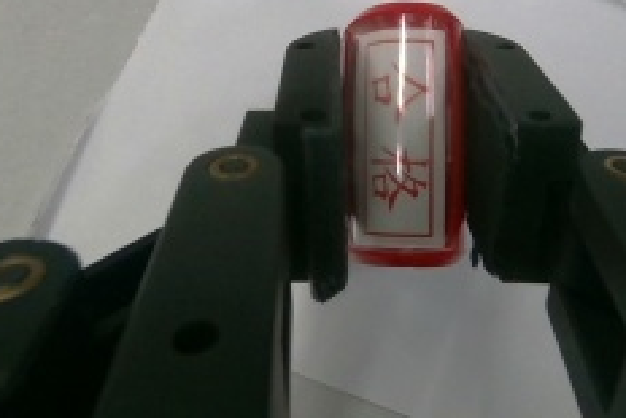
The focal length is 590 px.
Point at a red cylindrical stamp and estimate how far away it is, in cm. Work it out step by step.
Location: (403, 36)
Opposite edges: (403, 4), (403, 265)
Apparent span = 265 - 4 = 261 px
Actual span ~ 4.5 cm
Depth = focal length * actual span / apparent span = 590 * 4.5 / 261 = 10.2 cm
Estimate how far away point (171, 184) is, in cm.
13.3
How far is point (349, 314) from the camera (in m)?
0.132
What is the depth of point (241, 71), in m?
0.135
